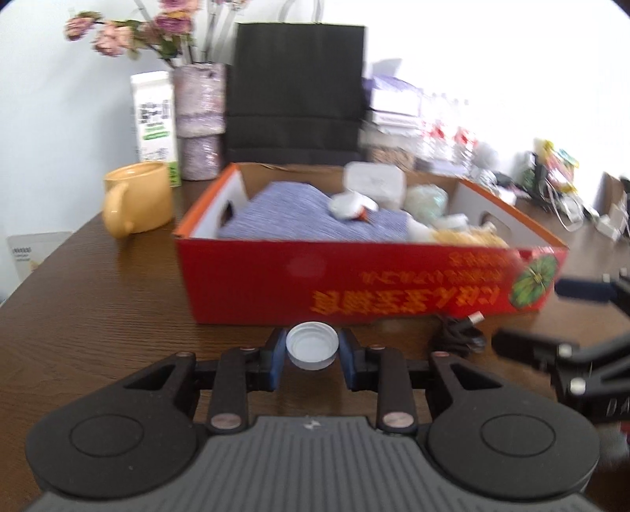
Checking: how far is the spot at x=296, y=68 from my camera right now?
18 in

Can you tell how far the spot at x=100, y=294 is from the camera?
9 in

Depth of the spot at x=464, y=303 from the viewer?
8 in

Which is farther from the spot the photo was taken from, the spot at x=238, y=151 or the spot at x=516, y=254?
the spot at x=238, y=151

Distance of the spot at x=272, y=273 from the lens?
7 in

